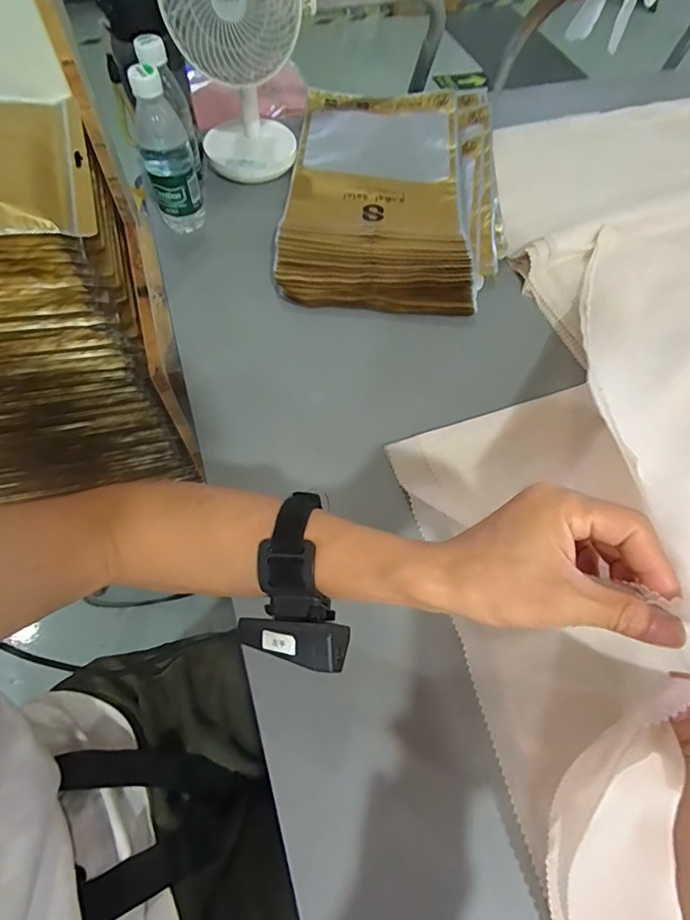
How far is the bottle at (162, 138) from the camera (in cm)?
58.1
